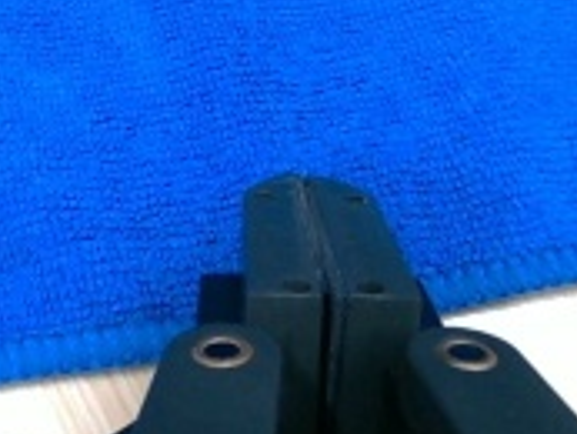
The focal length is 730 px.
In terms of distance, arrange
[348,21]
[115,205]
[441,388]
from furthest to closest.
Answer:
[348,21] → [115,205] → [441,388]

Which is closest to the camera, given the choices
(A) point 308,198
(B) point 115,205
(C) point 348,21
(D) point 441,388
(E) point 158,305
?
(D) point 441,388

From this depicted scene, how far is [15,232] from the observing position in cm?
14.1

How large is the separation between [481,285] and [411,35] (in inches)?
2.55

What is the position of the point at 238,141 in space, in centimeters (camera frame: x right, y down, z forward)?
(-1.1, -1.6, 15.8)

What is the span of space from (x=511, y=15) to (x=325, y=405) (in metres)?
0.132

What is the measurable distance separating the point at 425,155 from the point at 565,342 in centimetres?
4.8

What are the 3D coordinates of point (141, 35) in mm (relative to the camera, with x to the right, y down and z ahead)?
(-34, -42, 166)

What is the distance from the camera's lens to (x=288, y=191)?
10.7 centimetres

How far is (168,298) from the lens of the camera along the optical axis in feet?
0.415

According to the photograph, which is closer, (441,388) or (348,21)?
(441,388)

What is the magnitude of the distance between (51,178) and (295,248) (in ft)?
0.255

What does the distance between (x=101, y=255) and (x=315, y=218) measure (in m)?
0.060

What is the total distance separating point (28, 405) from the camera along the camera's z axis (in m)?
0.131

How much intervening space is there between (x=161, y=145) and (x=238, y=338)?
8.9 cm

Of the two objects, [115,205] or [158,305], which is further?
[115,205]

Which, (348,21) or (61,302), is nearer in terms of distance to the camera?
(61,302)

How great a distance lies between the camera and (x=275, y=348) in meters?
0.072

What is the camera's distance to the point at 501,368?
71mm

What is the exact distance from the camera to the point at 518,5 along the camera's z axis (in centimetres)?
18.5

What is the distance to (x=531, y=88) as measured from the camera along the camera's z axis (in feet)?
0.571

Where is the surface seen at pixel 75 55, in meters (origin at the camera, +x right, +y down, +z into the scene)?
(-0.048, -0.037, 0.161)

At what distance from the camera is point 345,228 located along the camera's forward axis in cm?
9.3
